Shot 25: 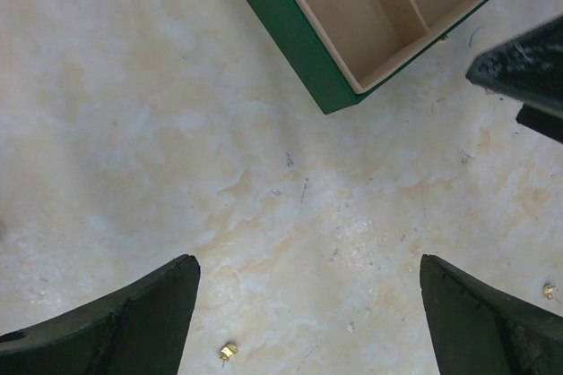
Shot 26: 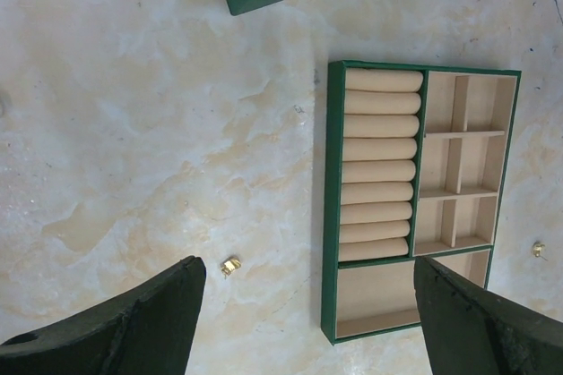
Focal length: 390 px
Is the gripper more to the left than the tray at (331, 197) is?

Yes

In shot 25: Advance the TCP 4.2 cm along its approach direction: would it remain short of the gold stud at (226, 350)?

No

